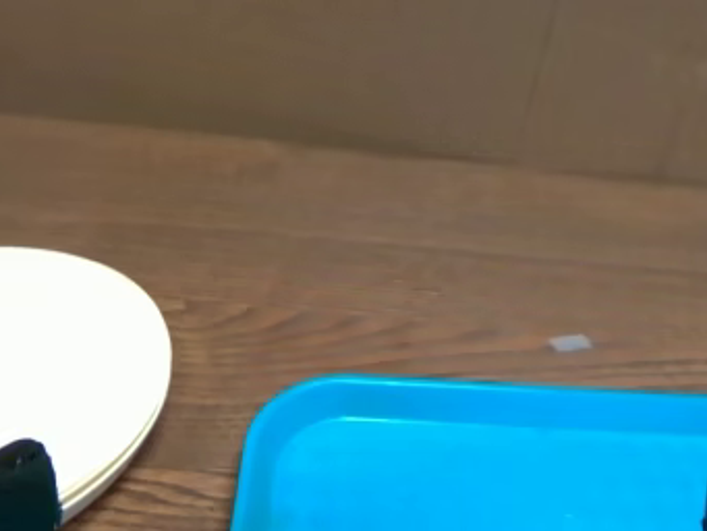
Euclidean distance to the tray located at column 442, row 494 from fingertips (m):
0.22
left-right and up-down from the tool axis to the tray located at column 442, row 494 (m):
0.03 right, 0.16 down
